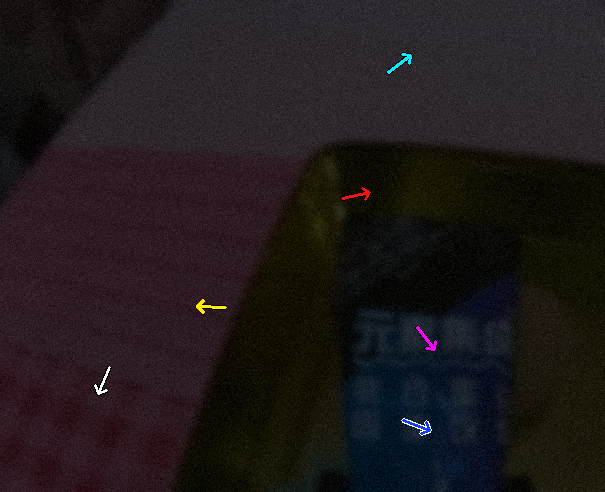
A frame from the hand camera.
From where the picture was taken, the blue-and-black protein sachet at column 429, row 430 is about 11.1 cm away.
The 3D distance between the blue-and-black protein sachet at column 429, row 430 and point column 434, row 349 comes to 1.9 cm.
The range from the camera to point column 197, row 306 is 24.7 cm.
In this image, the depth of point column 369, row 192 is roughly 22.7 cm.
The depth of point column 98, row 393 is 23.2 cm.
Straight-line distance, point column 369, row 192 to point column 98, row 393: 14.3 cm.
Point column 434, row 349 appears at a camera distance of 12.3 cm.
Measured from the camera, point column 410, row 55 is 32.8 cm away.
